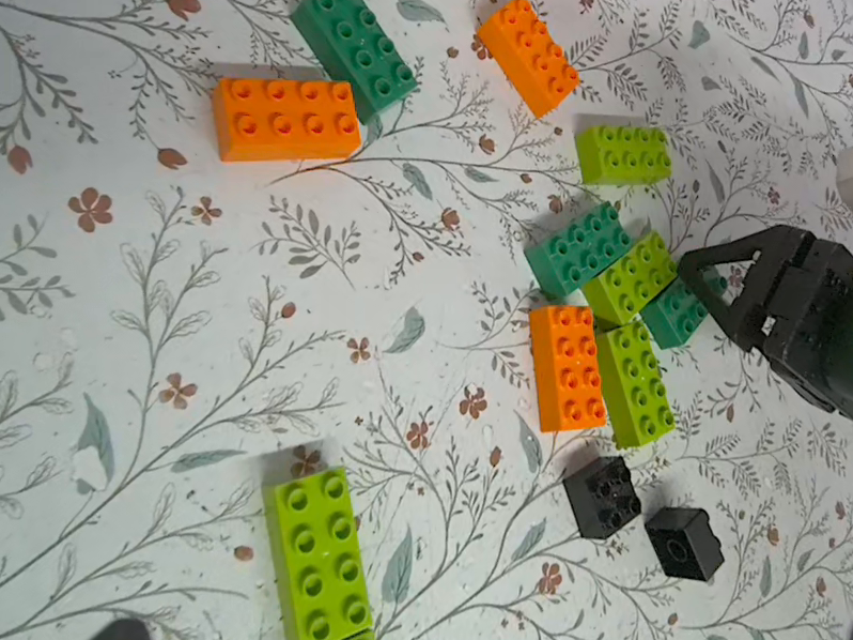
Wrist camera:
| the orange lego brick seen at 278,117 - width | 3.5 centimetres |
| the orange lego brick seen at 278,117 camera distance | 33.3 centimetres |
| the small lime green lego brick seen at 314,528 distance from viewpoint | 30.4 centimetres |
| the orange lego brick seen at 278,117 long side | 6.4 centimetres |
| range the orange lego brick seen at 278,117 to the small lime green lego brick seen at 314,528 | 17.2 centimetres |
